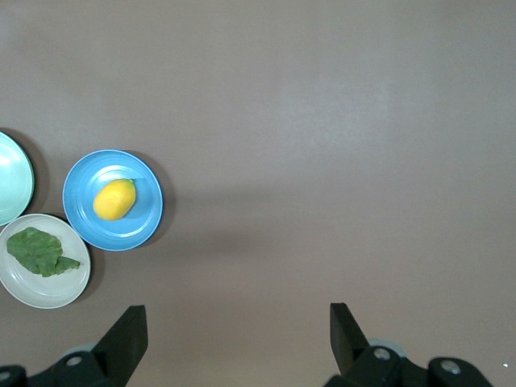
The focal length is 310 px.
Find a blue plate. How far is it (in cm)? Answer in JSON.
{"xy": [145, 226], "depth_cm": 61.3}
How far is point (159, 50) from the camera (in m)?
0.58
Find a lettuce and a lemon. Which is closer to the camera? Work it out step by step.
Lettuce: at (38, 251), depth ≈ 62.8 cm
Lemon: at (114, 199), depth ≈ 55.7 cm
Depths: 55.7 < 62.8
Closer: lemon
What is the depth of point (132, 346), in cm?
13.1
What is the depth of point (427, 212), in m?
0.59
